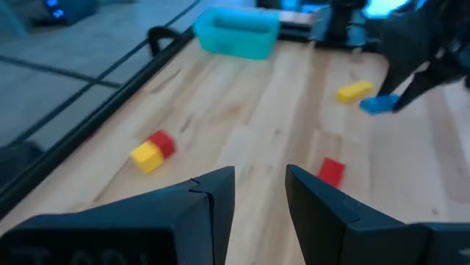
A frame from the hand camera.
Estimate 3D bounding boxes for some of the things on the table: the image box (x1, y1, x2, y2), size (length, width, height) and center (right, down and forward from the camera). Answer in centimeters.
1. yellow block: [131, 141, 164, 174], [3.7, 3.0, 2.9], [-12.9, 3.9, 35.4] cm
2. red block: [148, 130, 176, 159], [3.3, 2.4, 2.9], [-11.1, 2.0, 37.1] cm

